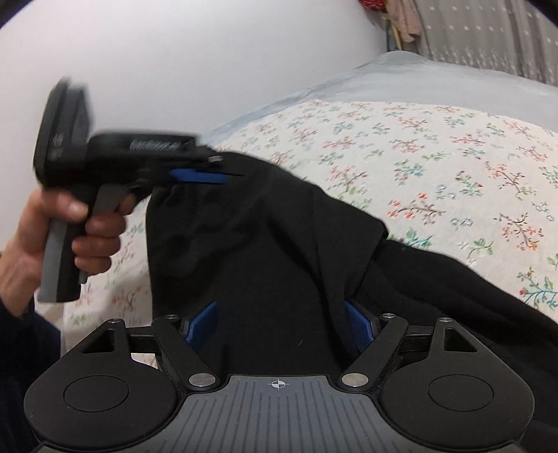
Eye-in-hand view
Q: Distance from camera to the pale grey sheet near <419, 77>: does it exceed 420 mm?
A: Yes.
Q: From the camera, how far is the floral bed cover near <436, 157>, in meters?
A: 0.282 m.
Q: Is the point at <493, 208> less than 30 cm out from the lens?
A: Yes.
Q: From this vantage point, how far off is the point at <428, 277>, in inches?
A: 5.9 in.
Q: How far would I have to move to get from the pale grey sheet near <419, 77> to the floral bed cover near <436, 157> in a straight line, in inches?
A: 24.6 in.
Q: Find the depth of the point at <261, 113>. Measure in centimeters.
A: 71.1 cm.
